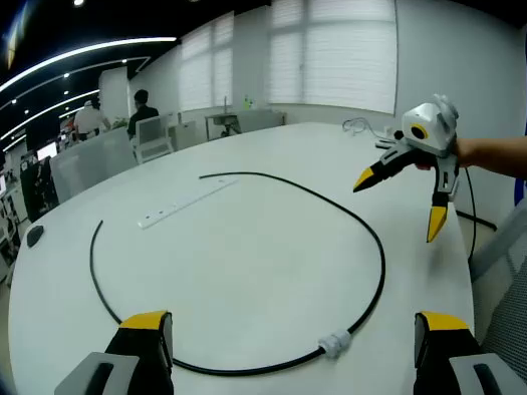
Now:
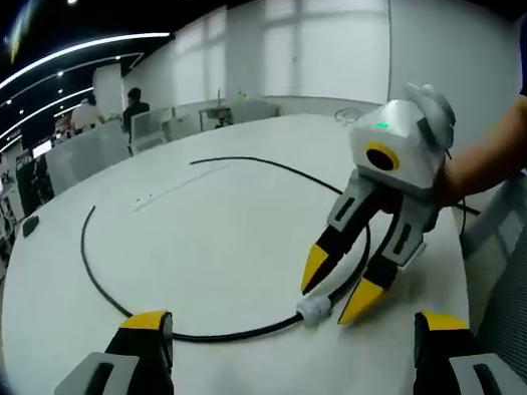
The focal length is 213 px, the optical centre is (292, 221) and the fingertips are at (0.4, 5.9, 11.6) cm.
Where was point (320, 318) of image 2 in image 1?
[341, 351]
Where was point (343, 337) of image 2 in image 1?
[360, 368]
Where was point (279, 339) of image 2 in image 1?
[298, 374]
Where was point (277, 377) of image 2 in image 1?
out of view
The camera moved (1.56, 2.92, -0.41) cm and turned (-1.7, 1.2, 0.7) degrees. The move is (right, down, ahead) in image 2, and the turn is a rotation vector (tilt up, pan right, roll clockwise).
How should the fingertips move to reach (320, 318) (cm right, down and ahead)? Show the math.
Same point in image 1: (341, 351)
Lens distortion: too large to triangulate
Estimated depth ≈ 18.4 cm
Right of the camera ≈ 2.6 cm
Down from the camera ≈ 9.1 cm
From the fingertips = (right, down, depth) − fingertips = (2.6, 9.1, 18.4) − (0.4, 5.9, 11.6) = (2.2, 3.2, 6.8) cm
Between the fingers? no
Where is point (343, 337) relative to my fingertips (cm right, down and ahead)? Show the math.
Same point in image 1: (360, 368)
Lens distortion: too large to triangulate
Estimated depth ≈ 16.8 cm
Right of the camera ≈ 4.6 cm
Down from the camera ≈ 10.5 cm
From the fingertips = (right, down, depth) − fingertips = (4.6, 10.5, 16.8) − (0.4, 5.9, 11.6) = (4.2, 4.6, 5.2) cm
Between the fingers? no
